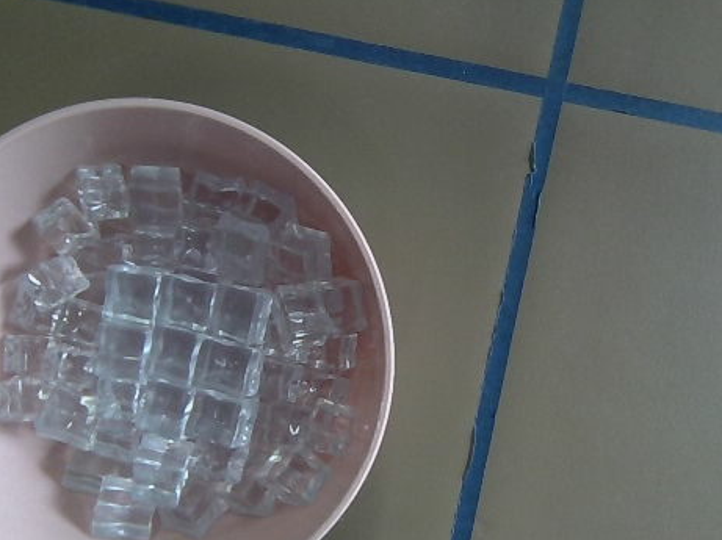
Suppose the image is mirrored across its vertical midline. Is the ice at (x=61, y=224) then left or right of centre? right
To push the ice at (x=61, y=224) off the nearer of the photo's left and right edges, which side of it do I poke, right or left? right
